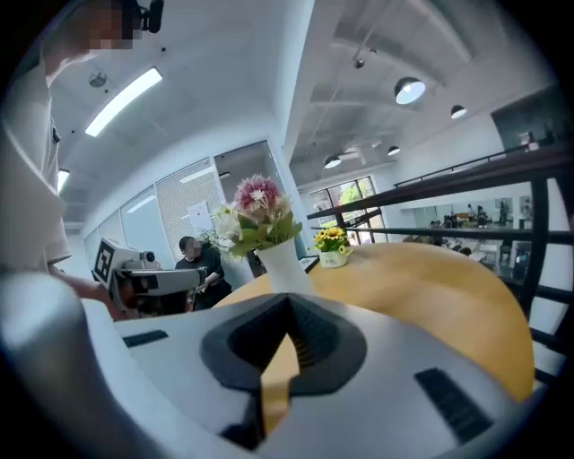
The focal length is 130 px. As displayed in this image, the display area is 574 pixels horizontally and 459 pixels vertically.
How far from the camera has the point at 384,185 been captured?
489.3cm

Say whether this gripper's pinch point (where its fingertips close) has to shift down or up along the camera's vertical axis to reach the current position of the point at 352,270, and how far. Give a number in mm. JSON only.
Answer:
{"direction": "down", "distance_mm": 103}

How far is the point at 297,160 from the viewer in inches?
166.80

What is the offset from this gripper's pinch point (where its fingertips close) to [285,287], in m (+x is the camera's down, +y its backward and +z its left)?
(0.049, -0.115, -0.004)

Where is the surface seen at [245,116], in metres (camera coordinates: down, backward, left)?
(-1.683, -1.655, 0.638)

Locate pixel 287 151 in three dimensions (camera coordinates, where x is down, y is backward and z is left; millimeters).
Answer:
(-1222, -1997, 2)

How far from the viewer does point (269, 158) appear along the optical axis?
1.993 meters

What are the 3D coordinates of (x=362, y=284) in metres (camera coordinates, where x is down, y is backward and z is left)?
(0.168, -0.355, -0.224)

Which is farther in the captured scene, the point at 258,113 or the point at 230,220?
the point at 258,113

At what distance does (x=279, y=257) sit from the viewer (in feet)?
0.707

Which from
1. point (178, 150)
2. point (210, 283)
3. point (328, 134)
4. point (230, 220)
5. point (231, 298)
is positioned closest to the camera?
point (230, 220)

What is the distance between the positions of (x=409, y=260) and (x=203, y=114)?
283.3cm

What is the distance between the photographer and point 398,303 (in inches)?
8.94

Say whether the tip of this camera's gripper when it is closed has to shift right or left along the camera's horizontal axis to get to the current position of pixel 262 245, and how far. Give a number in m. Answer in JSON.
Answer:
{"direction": "left", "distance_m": 0.033}

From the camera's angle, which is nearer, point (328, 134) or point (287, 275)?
point (287, 275)

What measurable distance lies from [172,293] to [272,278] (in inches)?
6.02

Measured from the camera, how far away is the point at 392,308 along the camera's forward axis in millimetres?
223

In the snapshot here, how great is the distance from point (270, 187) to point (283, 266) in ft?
0.421

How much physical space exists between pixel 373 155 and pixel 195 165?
452.6 cm

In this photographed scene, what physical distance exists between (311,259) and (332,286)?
29.0 cm

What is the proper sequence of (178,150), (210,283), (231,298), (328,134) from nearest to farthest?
(231,298) < (210,283) < (178,150) < (328,134)

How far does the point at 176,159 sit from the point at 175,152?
11.7 centimetres

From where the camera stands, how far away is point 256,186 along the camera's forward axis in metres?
0.193

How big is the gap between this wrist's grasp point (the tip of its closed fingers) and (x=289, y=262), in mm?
116

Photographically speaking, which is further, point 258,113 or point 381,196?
point 258,113

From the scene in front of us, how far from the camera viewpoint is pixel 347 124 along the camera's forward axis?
3.218 metres

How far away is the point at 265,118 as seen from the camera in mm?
1704
